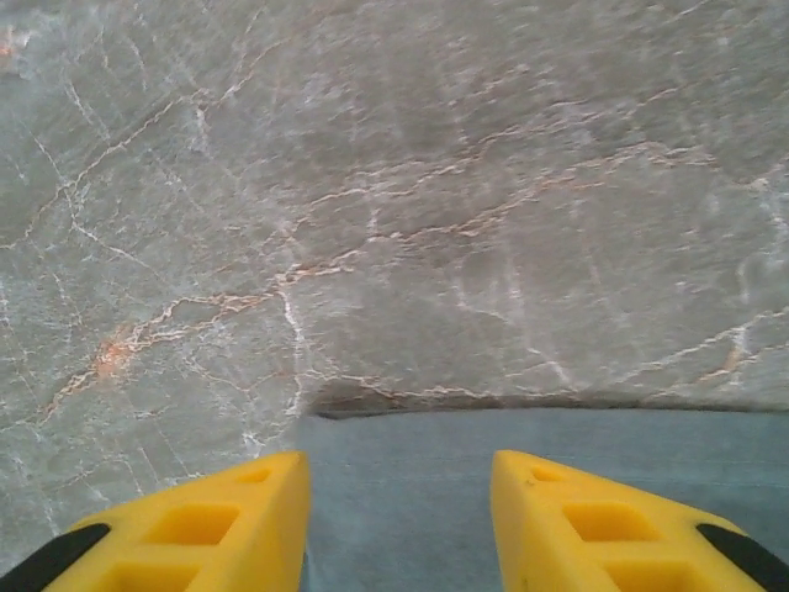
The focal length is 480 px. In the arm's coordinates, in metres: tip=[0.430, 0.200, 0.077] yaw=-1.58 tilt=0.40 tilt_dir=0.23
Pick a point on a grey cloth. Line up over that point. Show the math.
Grey cloth: pixel (401, 514)
Going straight down, the gripper lands at: (419, 392)
Gap right in the picture ≈ -0.006 m
Gap up in the picture ≈ -0.041 m
Picture right, in the arm's axes = (cos(yaw), sin(yaw)) = (cos(-1.58), sin(-1.58)) = (-0.009, -1.000)
Picture up, in the arm's axes = (-sin(yaw), cos(yaw)) = (1.000, -0.009)
Move = gap right × picture right + gap up × picture up = -0.006 × (-0.009, -1.000) + (-0.041) × (1.000, -0.009) = (-0.041, 0.006) m
Target = tip + move = (0.430, 0.200) + (-0.041, 0.006) = (0.389, 0.206) m
Length of the move = √((-0.041)² + 0.006²) = 0.041 m
Already lined up (within 0.02 m)? 0.041 ≥ 0.02, so no
